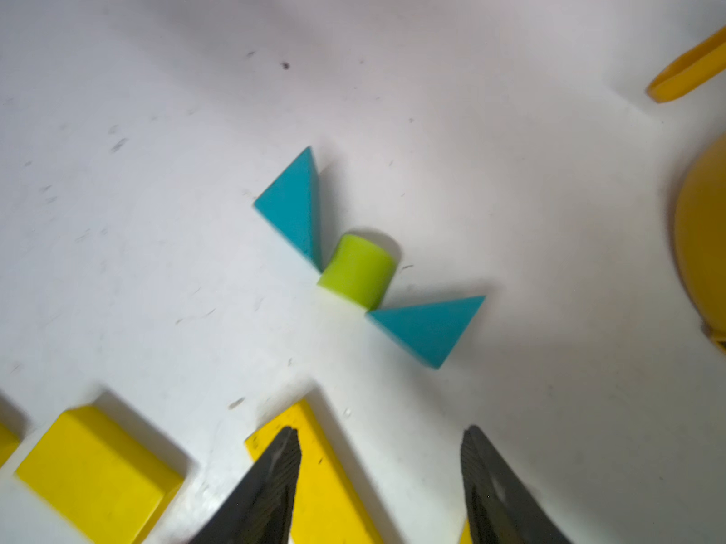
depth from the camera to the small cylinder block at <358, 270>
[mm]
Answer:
154 mm
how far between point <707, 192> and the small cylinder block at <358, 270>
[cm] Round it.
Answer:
19 cm
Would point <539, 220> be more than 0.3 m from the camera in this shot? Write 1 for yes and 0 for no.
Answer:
0
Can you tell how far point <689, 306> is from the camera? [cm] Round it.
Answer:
17 cm
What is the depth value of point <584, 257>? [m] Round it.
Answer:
0.17 m
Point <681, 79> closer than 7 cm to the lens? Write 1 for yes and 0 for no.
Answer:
0
